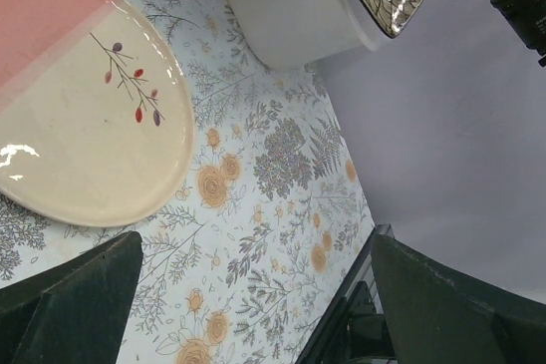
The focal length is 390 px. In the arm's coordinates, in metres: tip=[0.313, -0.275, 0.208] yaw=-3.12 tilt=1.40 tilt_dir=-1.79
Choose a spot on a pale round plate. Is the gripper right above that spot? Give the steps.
Pale round plate: pixel (71, 113)
Going straight down, the gripper lands at: (32, 288)
Error right in the image: about -0.003 m
Error up in the image: about 0.132 m
Image right, in the arm's axes = (cos(yaw), sin(yaw)) = (cos(-3.12), sin(-3.12)) = (-1.000, -0.022)
Image up, in the arm's axes = (-sin(yaw), cos(yaw)) = (0.022, -1.000)
Move = error right * image right + error up * image up = -0.003 * (-1.000, -0.022) + 0.132 * (0.022, -1.000) = (0.006, -0.132) m
New position = tip + move = (0.313, -0.275) + (0.006, -0.132) = (0.319, -0.407) m
Distance to move = sqrt(0.006^2 + (-0.132)^2) = 0.132 m
Lined up (within 0.02 m)? 0.132 >= 0.02, so no
